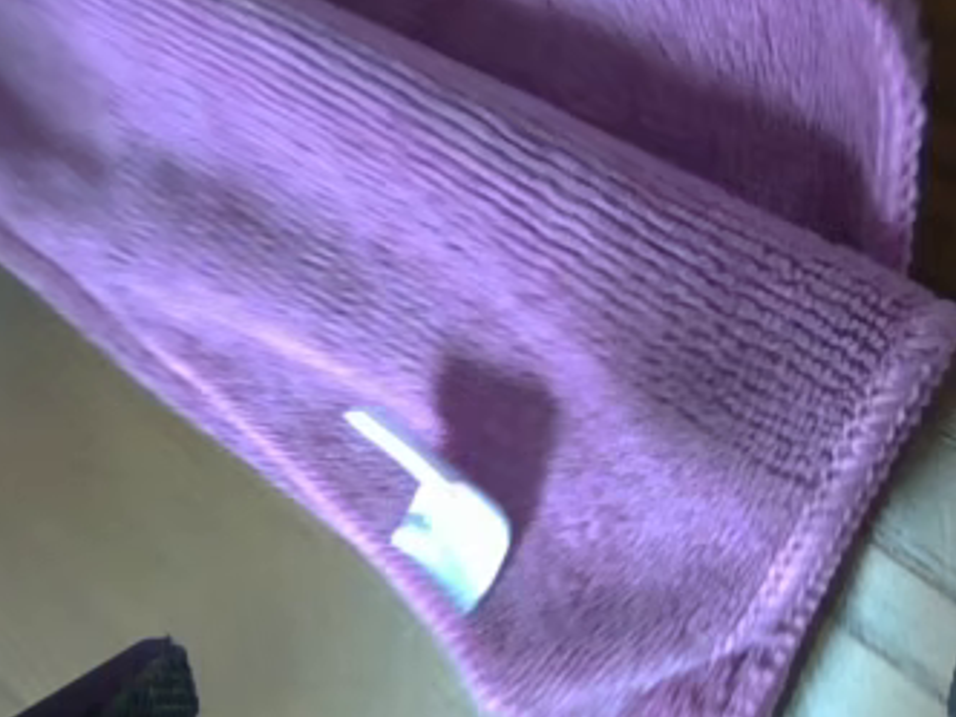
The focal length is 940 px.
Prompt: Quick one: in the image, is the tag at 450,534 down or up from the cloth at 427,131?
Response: down

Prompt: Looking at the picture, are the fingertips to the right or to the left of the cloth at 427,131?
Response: right

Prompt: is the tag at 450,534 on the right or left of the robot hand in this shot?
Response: left

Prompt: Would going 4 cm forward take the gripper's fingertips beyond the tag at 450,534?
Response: no

